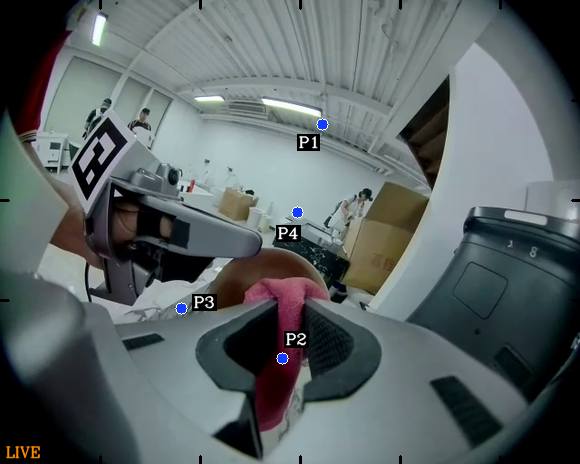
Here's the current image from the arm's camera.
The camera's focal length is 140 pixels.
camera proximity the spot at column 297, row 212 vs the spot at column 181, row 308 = spot at column 181, row 308
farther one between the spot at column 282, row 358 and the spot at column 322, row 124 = spot at column 322, row 124
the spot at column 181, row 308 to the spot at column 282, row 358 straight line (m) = 0.26
